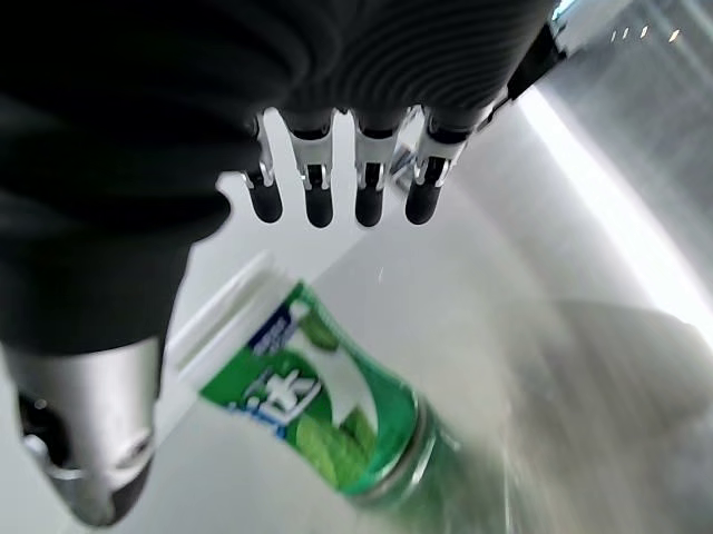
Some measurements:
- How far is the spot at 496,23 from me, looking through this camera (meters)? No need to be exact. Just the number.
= 0.06
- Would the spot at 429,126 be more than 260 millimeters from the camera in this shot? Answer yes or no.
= no
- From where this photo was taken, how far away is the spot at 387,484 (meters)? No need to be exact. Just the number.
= 0.15
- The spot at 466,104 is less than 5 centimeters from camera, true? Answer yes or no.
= no
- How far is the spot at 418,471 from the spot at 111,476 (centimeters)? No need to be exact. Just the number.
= 13
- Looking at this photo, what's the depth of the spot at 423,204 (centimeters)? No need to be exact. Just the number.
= 17
